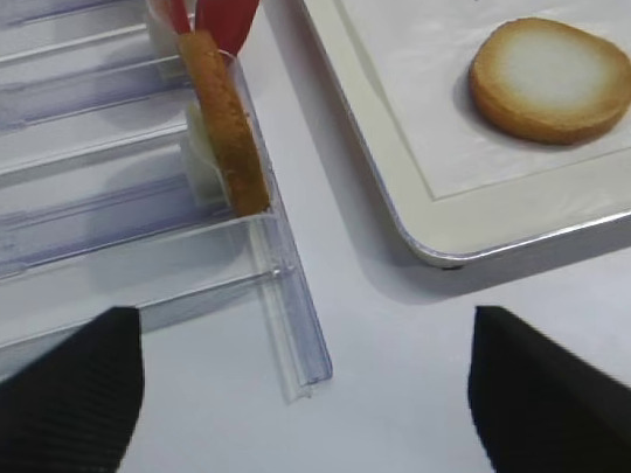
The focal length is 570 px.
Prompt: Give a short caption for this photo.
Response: Clear slotted rack beside a lined tray

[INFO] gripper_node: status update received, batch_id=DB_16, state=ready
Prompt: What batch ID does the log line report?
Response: The log line reports the batch ID DB_16.

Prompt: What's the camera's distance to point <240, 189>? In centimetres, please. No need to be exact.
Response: approx. 27 centimetres

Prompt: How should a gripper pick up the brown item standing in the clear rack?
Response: Grip gently and lift straight up

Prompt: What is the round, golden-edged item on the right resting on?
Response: A paper-lined tray

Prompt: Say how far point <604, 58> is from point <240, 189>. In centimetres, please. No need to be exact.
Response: approx. 25 centimetres

